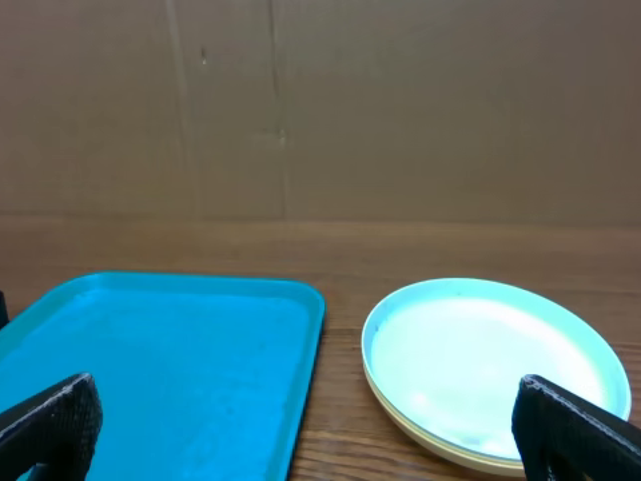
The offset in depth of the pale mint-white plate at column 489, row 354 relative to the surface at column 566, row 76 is -16.6 centimeters.
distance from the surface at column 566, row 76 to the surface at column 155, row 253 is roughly 56.1 centimeters
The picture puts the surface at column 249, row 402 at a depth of 32.6 centimeters.
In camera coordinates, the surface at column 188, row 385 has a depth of 34.6 centimeters.
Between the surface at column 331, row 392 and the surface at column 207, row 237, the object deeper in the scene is the surface at column 207, row 237.
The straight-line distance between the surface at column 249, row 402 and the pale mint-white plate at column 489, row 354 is 19.8 centimeters.
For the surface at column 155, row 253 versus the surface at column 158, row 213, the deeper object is the surface at column 158, row 213.
